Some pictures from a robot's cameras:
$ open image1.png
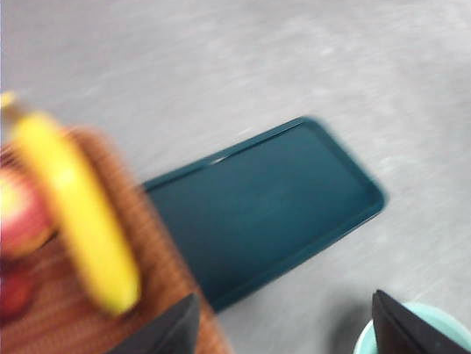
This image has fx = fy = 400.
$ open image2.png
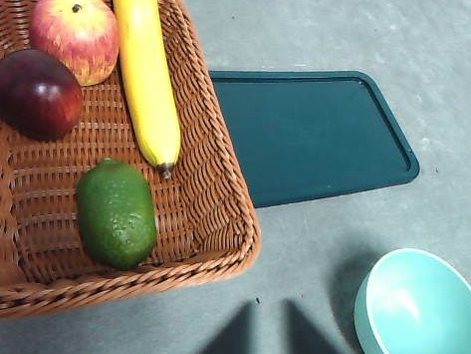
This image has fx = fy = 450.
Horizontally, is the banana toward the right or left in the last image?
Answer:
Left
